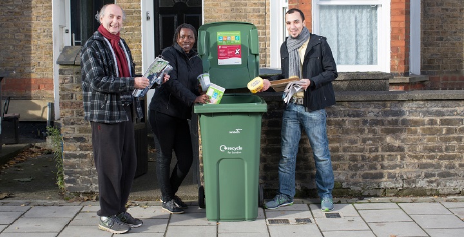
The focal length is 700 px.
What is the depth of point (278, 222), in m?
6.24
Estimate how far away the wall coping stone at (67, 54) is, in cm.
696.9
